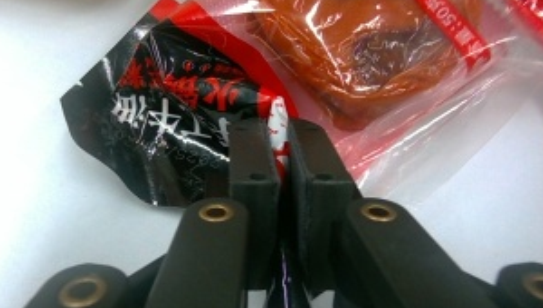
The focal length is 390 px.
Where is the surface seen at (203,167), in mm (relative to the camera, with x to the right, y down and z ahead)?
(-17, 3, 94)

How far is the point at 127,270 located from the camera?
97 mm

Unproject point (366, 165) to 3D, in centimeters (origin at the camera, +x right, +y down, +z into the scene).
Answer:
(2.6, 0.3, 11.1)

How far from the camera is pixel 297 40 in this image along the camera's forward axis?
111 mm

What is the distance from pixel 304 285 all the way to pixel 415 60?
0.07 meters

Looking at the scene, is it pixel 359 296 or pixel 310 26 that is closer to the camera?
pixel 359 296

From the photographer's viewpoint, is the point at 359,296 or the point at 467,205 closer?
the point at 359,296

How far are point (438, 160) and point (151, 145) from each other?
81 mm

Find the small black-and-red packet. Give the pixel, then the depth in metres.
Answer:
(163, 109), 0.096 metres

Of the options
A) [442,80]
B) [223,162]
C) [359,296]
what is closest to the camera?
[359,296]

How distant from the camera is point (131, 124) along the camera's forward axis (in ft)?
0.31

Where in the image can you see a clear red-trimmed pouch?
(371,33)

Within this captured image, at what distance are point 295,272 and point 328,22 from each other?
7.2cm

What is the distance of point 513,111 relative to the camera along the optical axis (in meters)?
0.13

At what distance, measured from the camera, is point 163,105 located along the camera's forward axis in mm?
96

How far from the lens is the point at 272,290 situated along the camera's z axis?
0.268 feet

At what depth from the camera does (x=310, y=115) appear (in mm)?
105

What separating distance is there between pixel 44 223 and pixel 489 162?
0.416 ft

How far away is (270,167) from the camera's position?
0.261 feet
